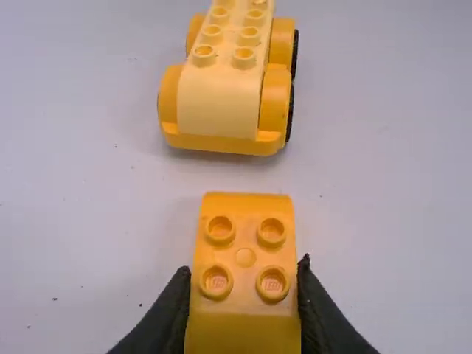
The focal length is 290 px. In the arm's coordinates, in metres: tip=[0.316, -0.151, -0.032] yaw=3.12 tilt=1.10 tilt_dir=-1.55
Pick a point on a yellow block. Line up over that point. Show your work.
Yellow block: at (246, 255)
Going straight down, the gripper lands at: (243, 284)
Offset right in the image ≈ 0.002 m
Offset up in the image ≈ 0.005 m
Image right, in the arm's axes = (cos(yaw), sin(yaw)) = (cos(3.12), sin(3.12)) = (-1.000, 0.022)
Image up, in the arm's axes = (-sin(yaw), cos(yaw)) = (-0.022, -1.000)
Move = offset right · image right + offset up · image up = 0.002 · (-1.000, 0.022) + 0.005 · (-0.022, -1.000) = (-0.002, -0.005) m
Target = tip + move = (0.316, -0.151) + (-0.002, -0.005) = (0.314, -0.156) m
Length of the move = √((-0.002)² + (-0.005)²) = 0.005 m
Lined up to begin with (within 0.02 m)? 0.005 < 0.02, so yes
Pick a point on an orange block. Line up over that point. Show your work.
Orange block: at (246, 233)
Going straight down, the gripper lands at: (243, 284)
Offset right in the image ≈ 0.002 m
Offset up in the image ≈ 0.012 m
Image right, in the arm's axes = (cos(yaw), sin(yaw)) = (cos(3.12), sin(3.12)) = (-1.000, 0.022)
Image up, in the arm's axes = (-sin(yaw), cos(yaw)) = (-0.022, -1.000)
Move = offset right · image right + offset up · image up = 0.002 · (-1.000, 0.022) + 0.012 · (-0.022, -1.000) = (-0.002, -0.012) m
Target = tip + move = (0.316, -0.151) + (-0.002, -0.012) = (0.314, -0.163) m
Length of the move = √((-0.002)² + (-0.012)²) = 0.012 m
Lined up to begin with (within 0.02 m)? 0.012 < 0.02, so yes
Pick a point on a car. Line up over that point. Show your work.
Car: at (219, 99)
Going straight down, the gripper lands at: (243, 284)
Offset right in the image ≈ -0.006 m
Offset up in the image ≈ 0.060 m
Image right, in the arm's axes = (cos(yaw), sin(yaw)) = (cos(3.12), sin(3.12)) = (-1.000, 0.022)
Image up, in the arm's axes = (-sin(yaw), cos(yaw)) = (-0.022, -1.000)
Move = offset right · image right + offset up · image up = -0.006 · (-1.000, 0.022) + 0.060 · (-0.022, -1.000) = (0.005, -0.060) m
Target = tip + move = (0.316, -0.151) + (0.005, -0.060) = (0.321, -0.211) m
Length of the move = √(0.005² + (-0.060)²) = 0.060 m
Lined up to begin with (within 0.02 m)? 0.060 ≥ 0.02, so no
